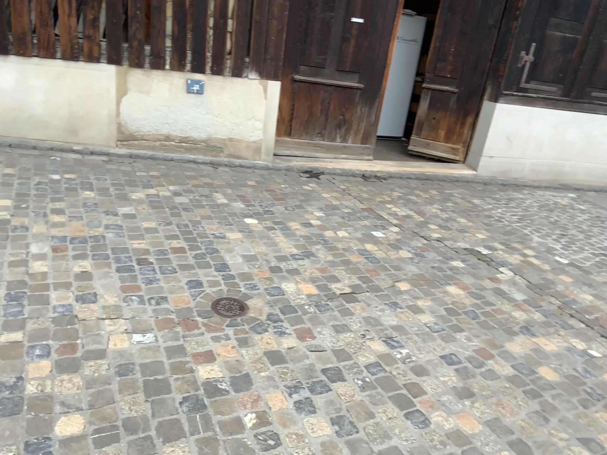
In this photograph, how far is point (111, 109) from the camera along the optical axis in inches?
173

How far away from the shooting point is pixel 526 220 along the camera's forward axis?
4.70 metres

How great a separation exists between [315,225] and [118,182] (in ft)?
5.06

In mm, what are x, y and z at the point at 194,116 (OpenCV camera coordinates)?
(-962, -1032, 4648)

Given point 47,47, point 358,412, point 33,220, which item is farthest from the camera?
point 47,47

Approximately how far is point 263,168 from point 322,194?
2.35ft

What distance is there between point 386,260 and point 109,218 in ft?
6.01

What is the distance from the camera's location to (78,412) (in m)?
1.77

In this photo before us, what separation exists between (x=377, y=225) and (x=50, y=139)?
2882mm

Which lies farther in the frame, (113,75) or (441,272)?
(113,75)

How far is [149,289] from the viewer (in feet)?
8.41

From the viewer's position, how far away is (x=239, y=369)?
6.90ft

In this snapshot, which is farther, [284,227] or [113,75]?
[113,75]

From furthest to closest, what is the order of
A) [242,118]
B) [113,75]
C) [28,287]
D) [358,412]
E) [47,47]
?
[242,118] > [113,75] > [47,47] > [28,287] > [358,412]

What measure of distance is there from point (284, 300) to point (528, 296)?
61.5 inches

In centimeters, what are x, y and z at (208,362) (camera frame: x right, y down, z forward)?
(-38, 57, 211)

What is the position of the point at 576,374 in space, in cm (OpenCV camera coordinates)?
(132, 70, 240)

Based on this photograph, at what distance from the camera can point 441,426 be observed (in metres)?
1.96

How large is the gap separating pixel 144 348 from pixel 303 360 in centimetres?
68

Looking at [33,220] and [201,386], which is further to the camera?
[33,220]

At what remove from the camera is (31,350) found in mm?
2004

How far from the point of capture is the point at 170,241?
3.10 metres

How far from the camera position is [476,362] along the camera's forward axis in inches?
93.3
